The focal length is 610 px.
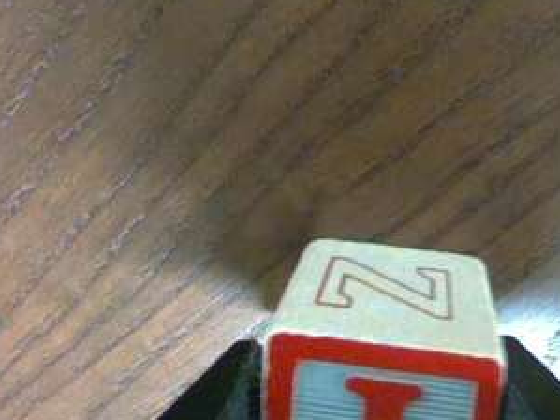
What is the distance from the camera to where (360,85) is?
3.77 inches

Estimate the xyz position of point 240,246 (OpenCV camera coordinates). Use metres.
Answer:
(-0.006, 0.006, 0.110)

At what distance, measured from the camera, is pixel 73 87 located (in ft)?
0.350

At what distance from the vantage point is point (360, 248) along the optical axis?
101 millimetres

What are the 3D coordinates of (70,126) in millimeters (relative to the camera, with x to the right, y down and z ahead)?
(-35, -15, 109)

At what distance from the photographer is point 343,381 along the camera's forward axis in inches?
3.09

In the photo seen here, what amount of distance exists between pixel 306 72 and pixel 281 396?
0.049m

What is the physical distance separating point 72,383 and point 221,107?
0.064 meters

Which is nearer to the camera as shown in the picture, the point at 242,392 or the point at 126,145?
the point at 242,392

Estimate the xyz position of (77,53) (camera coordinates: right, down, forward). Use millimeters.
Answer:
(-33, -26, 105)

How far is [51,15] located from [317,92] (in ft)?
0.149

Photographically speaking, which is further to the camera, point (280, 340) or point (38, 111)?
point (38, 111)

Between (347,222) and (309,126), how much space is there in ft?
0.058

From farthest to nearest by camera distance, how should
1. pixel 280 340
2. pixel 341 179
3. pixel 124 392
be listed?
pixel 124 392 → pixel 341 179 → pixel 280 340

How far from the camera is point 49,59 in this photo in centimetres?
10.6

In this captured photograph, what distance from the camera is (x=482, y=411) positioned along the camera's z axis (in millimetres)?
76

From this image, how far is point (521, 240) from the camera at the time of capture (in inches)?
3.85

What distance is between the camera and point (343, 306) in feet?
0.276

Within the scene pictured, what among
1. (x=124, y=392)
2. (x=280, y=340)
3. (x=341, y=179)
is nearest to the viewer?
(x=280, y=340)

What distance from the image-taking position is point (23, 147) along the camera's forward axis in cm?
11.3

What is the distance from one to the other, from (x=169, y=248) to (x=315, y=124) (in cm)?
3.5
